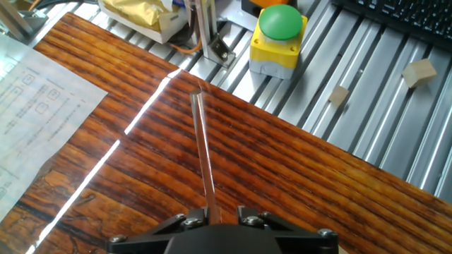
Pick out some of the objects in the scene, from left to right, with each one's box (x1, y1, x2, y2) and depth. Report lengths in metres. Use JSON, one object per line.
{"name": "white printed paper", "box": [0, 34, 107, 221], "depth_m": 0.484}
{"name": "metal bracket", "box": [0, 0, 48, 42], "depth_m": 0.521}
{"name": "metal bracket", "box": [185, 0, 235, 67], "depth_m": 0.491}
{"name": "small wooden block", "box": [328, 86, 349, 107], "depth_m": 0.467}
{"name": "small wooden block", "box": [402, 59, 437, 88], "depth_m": 0.465}

